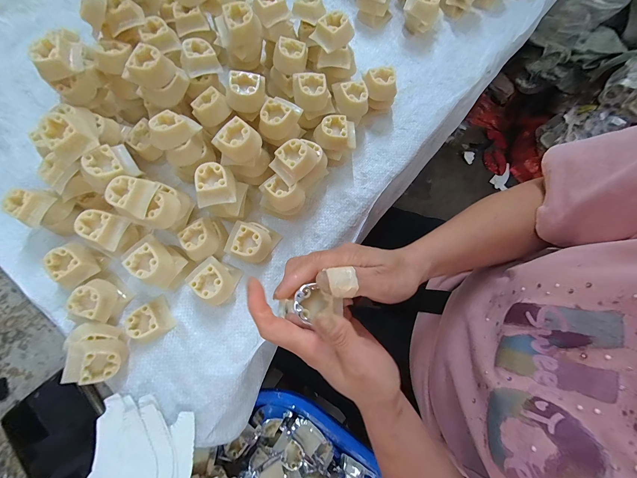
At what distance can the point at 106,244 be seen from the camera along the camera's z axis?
0.903 ft

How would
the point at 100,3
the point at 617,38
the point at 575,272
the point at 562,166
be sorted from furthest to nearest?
the point at 617,38, the point at 100,3, the point at 562,166, the point at 575,272

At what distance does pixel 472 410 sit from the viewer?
24.4 cm

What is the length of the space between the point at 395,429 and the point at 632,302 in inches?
7.00

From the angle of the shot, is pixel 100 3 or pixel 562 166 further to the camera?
pixel 100 3

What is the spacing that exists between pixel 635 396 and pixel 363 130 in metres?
0.329

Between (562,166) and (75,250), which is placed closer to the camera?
(562,166)

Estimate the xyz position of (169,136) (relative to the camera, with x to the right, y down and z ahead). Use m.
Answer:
(-0.147, -0.100, 0.266)

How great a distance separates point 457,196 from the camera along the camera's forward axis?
1100mm

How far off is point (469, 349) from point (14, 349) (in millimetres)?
475

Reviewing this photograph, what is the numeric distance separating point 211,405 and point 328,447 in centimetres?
23.1

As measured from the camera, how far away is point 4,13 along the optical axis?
0.378 metres

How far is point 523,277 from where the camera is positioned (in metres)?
0.247

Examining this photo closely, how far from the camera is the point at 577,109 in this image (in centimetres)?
94.7

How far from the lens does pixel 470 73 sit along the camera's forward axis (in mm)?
380

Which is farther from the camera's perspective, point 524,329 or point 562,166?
point 562,166

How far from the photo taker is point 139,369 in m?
0.279

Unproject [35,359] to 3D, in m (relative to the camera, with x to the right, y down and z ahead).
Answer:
(-0.299, 0.128, 0.285)

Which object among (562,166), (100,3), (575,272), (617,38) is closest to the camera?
(575,272)

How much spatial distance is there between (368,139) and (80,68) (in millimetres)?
312

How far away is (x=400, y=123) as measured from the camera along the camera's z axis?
1.170ft

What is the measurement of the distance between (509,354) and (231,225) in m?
0.304

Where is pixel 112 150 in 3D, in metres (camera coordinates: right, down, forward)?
(-0.209, -0.090, 0.273)
